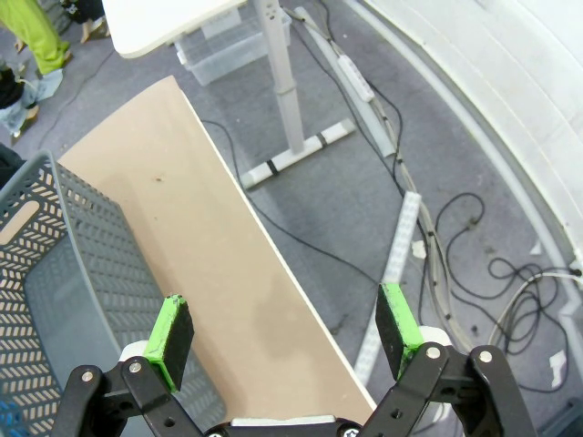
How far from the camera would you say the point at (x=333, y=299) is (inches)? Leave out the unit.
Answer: 45.7
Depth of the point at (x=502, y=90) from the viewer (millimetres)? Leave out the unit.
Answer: 1006
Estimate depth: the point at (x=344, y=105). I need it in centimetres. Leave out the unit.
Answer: 134.2
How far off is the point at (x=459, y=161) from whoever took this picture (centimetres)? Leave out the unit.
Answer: 122.0
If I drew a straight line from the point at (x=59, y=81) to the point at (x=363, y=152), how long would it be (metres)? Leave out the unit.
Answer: 1.946
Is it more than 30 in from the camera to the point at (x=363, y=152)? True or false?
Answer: True
